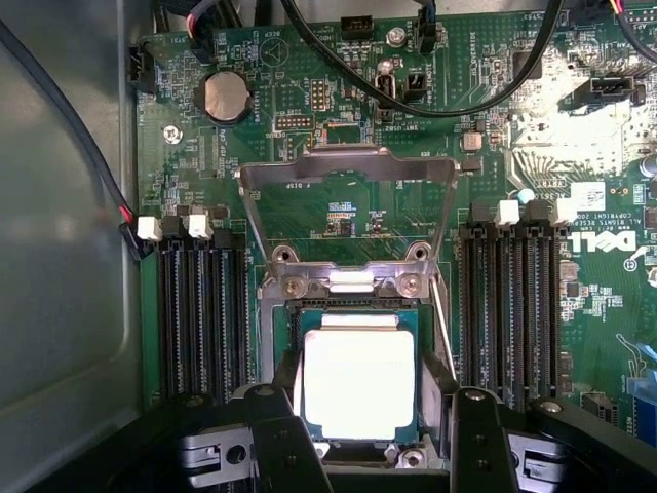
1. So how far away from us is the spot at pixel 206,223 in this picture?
Roughly 15.4 cm
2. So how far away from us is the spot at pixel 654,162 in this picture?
Roughly 15.4 cm
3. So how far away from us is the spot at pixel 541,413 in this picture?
Roughly 9.4 cm
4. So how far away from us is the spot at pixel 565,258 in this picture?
Roughly 16.0 cm
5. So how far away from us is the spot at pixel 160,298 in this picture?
Roughly 16.9 cm
